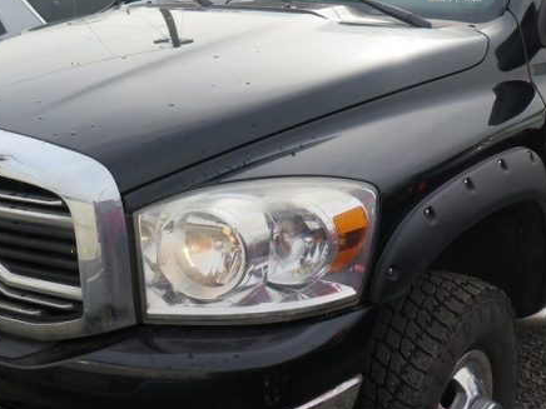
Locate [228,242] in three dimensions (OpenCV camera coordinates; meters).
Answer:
(-0.09, 0.07, 1.58)

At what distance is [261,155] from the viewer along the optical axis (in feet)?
5.41

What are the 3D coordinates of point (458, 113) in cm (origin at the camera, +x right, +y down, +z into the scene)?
(46, -23, 198)

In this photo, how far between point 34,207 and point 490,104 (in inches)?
46.1

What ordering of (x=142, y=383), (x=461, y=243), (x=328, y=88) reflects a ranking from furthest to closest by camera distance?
(x=461, y=243)
(x=328, y=88)
(x=142, y=383)

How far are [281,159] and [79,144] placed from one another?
0.40m

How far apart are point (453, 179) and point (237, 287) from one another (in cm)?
61

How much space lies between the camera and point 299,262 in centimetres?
159

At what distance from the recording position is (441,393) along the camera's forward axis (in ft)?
6.02

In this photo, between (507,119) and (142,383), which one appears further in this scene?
(507,119)

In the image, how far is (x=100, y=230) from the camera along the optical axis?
59.9 inches

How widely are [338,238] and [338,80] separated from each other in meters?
0.44

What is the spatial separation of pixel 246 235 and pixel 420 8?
124 cm

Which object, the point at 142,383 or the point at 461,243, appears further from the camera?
the point at 461,243

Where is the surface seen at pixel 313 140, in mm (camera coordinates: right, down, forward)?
(87, -135, 1711)

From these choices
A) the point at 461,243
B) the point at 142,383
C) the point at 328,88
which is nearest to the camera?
the point at 142,383

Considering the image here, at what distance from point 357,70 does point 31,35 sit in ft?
3.62

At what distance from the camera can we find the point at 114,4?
310 centimetres

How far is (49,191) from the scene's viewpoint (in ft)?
5.10

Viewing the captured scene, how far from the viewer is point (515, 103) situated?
2.16m

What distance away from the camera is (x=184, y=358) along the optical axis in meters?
1.53

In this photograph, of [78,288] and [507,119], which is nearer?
[78,288]

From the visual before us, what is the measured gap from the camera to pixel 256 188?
62.7 inches
